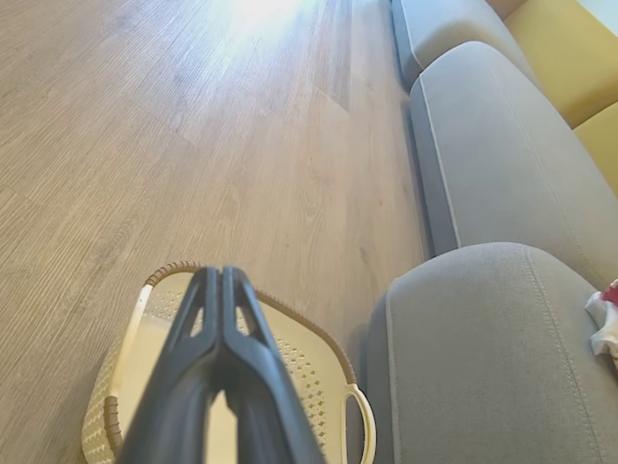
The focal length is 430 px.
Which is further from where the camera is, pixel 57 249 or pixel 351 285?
pixel 351 285

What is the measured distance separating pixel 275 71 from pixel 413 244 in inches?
23.53

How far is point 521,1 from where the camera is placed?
257.1cm

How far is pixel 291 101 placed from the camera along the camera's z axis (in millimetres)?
1167

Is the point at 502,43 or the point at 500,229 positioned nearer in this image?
the point at 500,229

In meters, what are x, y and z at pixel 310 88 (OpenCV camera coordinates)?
(0.000, -0.424, 1.288)

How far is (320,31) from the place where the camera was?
63.78 inches

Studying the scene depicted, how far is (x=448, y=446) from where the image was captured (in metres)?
0.526

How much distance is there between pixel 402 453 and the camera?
556 mm

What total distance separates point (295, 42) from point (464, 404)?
3.970ft

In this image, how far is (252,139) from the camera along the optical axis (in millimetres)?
940

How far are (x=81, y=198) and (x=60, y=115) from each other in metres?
0.157

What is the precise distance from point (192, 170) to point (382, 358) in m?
0.448

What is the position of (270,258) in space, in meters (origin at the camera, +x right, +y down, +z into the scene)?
(-0.071, 0.048, 0.775)

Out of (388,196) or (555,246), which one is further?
(388,196)

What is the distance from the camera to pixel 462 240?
1065mm

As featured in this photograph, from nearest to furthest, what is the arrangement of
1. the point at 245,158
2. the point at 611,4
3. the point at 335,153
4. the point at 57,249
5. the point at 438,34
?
the point at 57,249 < the point at 245,158 < the point at 335,153 < the point at 438,34 < the point at 611,4

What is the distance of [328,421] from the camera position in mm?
527

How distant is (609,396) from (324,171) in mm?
709

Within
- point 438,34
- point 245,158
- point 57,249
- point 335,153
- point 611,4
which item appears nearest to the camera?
point 57,249

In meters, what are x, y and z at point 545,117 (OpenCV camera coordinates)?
(0.678, -0.333, 1.368)

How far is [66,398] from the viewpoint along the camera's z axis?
1.413 feet

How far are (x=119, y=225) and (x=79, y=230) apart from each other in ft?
0.204
